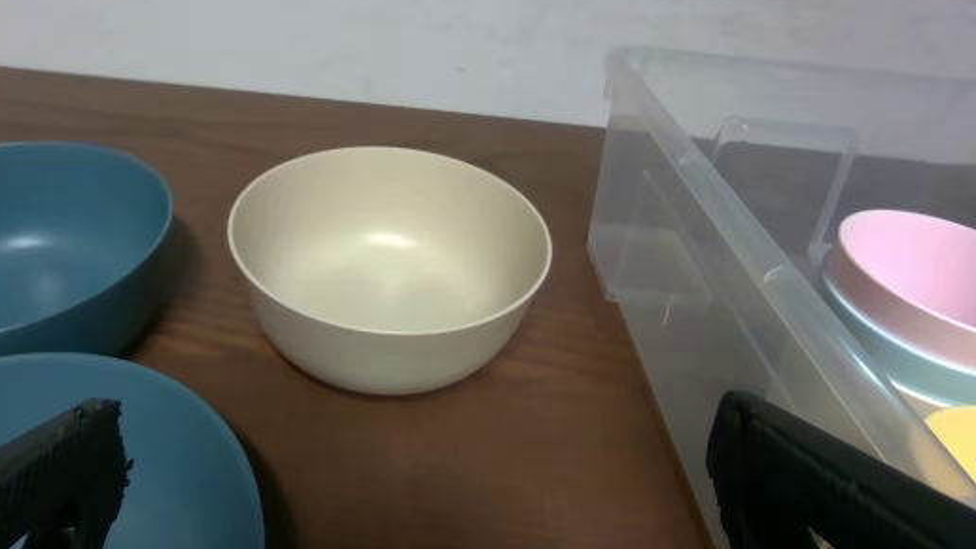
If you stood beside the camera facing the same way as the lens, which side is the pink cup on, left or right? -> right
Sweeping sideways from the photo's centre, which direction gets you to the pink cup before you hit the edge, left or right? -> right
